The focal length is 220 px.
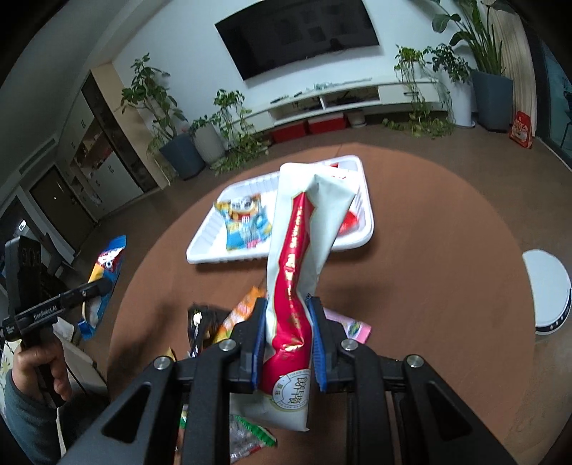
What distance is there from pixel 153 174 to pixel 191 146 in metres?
0.841

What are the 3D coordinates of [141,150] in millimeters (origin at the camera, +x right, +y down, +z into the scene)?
(-2006, -1347, 2295)

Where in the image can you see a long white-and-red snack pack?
[304,258]

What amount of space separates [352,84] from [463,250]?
6.477 feet

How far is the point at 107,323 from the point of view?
1308 mm

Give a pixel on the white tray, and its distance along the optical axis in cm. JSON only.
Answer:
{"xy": [204, 245], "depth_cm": 35.1}

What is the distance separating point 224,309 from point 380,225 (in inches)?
8.96

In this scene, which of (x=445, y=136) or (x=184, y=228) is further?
(x=445, y=136)

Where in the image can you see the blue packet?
(111,260)

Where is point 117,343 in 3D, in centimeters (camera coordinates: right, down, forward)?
(-32.3, 18.2, 29.4)

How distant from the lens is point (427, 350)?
149mm

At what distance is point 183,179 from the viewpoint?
2532 mm

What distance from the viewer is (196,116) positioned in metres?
2.113

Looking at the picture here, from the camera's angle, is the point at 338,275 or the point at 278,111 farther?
the point at 278,111

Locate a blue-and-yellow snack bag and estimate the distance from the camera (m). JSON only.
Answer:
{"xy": [245, 224], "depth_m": 0.326}

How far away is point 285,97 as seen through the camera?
6.044 ft

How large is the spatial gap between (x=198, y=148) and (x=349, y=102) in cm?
170.6

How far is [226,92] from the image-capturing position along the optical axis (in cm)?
190.2

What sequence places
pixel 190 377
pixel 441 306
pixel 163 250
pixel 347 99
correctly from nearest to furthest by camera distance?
pixel 190 377, pixel 441 306, pixel 163 250, pixel 347 99

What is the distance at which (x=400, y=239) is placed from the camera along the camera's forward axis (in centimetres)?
24.2

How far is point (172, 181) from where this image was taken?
9.060 feet
